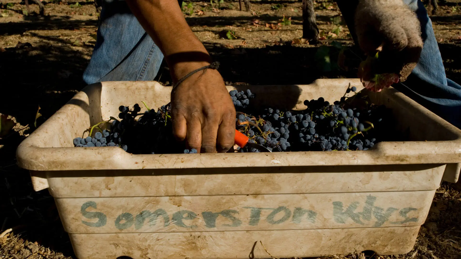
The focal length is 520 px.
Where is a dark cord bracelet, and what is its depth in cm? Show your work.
Location: (185, 77)
Endpoints: (172, 85), (219, 62)
Span in pixels = sqrt((219 - 172)^2 + (85 - 62)^2) = 52 px
Physical span ≈ 7.1 cm
Depth = focal length * physical span / span in pixels = 520 * 7.1 / 52 = 71.0 cm
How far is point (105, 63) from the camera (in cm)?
108.6
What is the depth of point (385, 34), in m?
0.679
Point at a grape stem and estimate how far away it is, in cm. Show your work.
Location: (360, 132)
Endpoints: (346, 143), (372, 123)
Span in pixels = sqrt((372 - 346)^2 + (143 - 123)^2) = 33 px
Physical span ≈ 5.4 cm
Depth = focal length * physical span / span in pixels = 520 * 5.4 / 33 = 85.1 cm
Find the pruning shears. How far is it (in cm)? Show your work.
Location: (245, 143)
Endpoints: (235, 136), (271, 151)
Span in pixels = sqrt((271 - 235)^2 + (151 - 136)^2) = 39 px
Physical span ≈ 6.0 cm
Depth = focal length * physical span / span in pixels = 520 * 6.0 / 39 = 80.0 cm
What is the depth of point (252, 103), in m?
0.992
